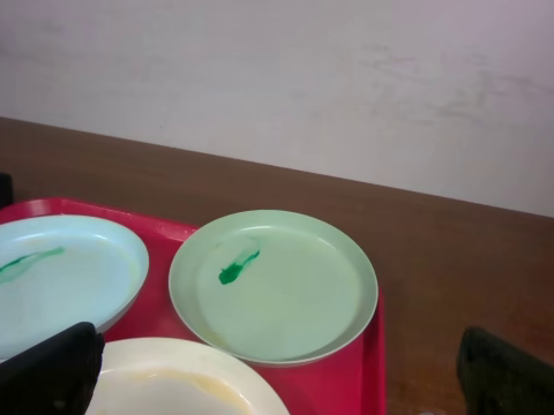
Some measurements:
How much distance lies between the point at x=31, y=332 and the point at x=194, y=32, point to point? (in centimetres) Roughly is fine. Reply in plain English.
That's roughly 47 cm.
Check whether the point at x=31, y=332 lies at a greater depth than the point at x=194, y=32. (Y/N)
N
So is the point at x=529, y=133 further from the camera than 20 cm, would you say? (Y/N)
Y
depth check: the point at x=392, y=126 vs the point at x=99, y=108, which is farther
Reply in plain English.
The point at x=99, y=108.
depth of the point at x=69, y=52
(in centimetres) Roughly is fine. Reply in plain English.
Depth: 64 cm.
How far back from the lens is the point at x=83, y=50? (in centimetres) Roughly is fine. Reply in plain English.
The point at x=83, y=50 sits about 63 cm away.
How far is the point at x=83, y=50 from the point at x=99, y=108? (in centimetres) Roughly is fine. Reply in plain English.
The distance is about 10 cm.
